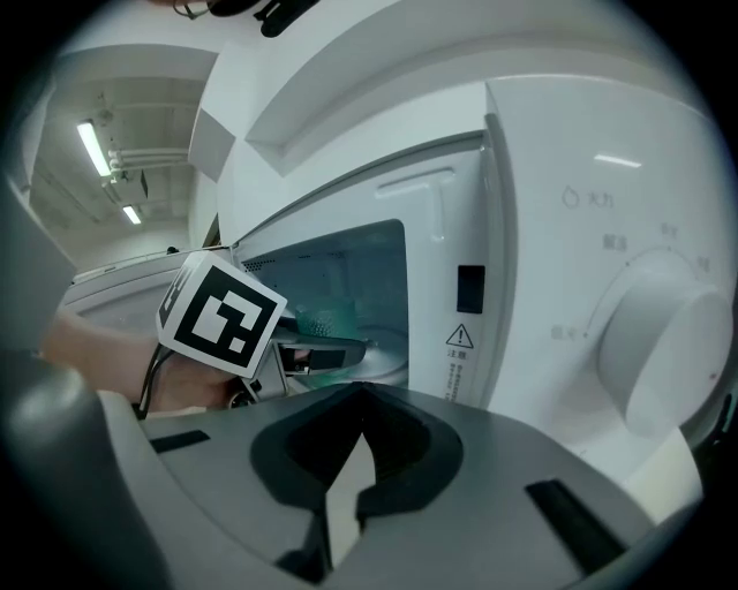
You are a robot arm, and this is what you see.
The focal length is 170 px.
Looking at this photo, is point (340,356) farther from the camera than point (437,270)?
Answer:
yes
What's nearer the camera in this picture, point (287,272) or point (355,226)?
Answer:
point (355,226)
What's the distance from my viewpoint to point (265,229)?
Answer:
16.6 cm
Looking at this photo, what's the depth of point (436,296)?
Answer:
8.2 cm
